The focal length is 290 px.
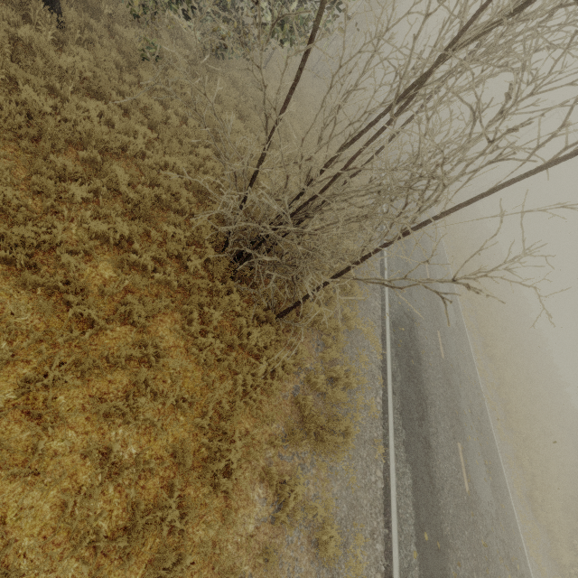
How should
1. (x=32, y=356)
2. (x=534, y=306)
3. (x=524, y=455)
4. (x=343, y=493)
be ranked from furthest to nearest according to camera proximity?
(x=534, y=306) > (x=524, y=455) > (x=343, y=493) > (x=32, y=356)

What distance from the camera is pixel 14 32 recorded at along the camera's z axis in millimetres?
6641

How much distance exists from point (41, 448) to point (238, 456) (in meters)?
2.82

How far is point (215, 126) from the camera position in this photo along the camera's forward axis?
9.92m

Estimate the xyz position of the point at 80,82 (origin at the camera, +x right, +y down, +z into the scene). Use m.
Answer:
(-5.40, -5.36, 7.50)

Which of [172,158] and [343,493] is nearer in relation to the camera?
[343,493]

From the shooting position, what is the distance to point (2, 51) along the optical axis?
581 cm

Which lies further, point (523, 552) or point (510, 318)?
point (510, 318)

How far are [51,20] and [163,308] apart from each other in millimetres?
7468

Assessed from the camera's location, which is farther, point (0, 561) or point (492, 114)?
point (492, 114)

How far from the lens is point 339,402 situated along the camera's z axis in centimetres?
737

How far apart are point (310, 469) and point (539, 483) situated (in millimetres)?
13535

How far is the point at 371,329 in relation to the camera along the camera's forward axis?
10.2 m

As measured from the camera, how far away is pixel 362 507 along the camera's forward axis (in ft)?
22.3

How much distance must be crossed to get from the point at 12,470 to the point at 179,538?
2.59 metres

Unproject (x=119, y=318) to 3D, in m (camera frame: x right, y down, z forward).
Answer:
(-3.10, 0.54, 5.29)

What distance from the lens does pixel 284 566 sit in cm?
516

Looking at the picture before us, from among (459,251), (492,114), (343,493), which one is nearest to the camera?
(343,493)

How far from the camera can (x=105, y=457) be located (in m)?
4.45

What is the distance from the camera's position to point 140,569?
13.6 feet

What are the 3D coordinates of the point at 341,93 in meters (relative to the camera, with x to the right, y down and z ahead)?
(4.36, -16.12, 23.83)

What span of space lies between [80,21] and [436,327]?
16949mm

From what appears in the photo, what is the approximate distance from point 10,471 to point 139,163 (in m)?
6.64
